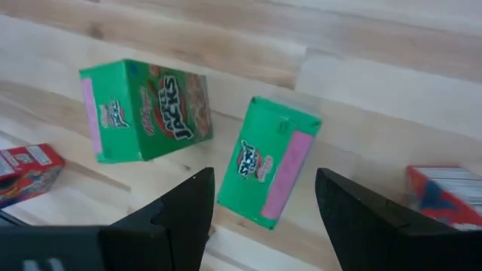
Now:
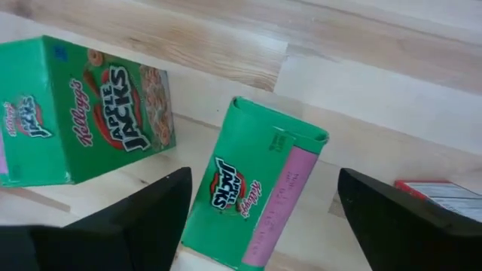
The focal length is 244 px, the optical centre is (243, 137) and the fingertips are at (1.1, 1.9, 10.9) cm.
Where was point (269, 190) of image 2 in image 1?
[278, 162]
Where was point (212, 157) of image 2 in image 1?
[238, 140]
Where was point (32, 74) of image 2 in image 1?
[118, 85]
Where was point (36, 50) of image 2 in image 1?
[120, 69]
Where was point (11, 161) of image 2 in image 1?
[104, 145]
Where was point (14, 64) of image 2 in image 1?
[107, 79]
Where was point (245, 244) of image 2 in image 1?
[262, 201]
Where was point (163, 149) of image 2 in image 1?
[202, 139]
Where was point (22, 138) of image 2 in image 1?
[112, 129]
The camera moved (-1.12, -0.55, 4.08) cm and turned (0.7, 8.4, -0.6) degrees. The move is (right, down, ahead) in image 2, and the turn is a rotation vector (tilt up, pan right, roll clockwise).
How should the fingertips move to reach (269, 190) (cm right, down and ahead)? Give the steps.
Same point in image 1: (278, 162)
Lens distortion: small
Without the rotation = (278, 162) rotated by (-0.7, -8.4, 0.6) degrees = (242, 165)
Parallax in x = 242 - 269 = -27 px
Pixels from centre = 242 - 243 = -1 px
Depth = (focal length * move right - pixels from centre * move ahead) / parallax = (244 * (-1.12) - (-1) * 4.08) / (-27) = (-273.28 - (-4.08)) / (-27) = -269.2 / (-27) = 10.0 cm
Right of the camera = (x - centre x) * depth / focal length = (269 - 243) * 10.0 / 244 = 1.1 cm
Down from the camera = (y - centre y) * depth / focal length = (190 - 137) * 10.0 / 244 = 2.2 cm
Offset = (right, down, depth) - fingertips = (1.1, 2.2, 10.0) - (1.1, 1.9, 10.9) = (0.0, 0.3, -0.9) cm
Between the fingers? yes
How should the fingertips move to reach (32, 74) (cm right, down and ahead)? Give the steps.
Same point in image 1: (118, 85)
Lens distortion: small
Without the rotation = (118, 85) rotated by (-0.7, -8.4, 0.6) degrees = (70, 82)
Parallax in x = 70 - 32 = 38 px
Pixels from centre = 70 - 243 = -173 px
Depth = (focal length * move right - pixels from centre * move ahead) / parallax = (244 * (-1.12) - (-173) * 4.08) / 38 = (-273.28 - (-705.84)) / 38 = 432.56 / 38 = 11.4 cm
Right of the camera: about -10.0 cm
Down from the camera: about -3.0 cm
Offset = (right, down, depth) - fingertips = (-10.0, -3.0, 11.4) - (1.1, 1.9, 10.9) = (-11.1, -4.9, 0.5) cm
Between the fingers? no
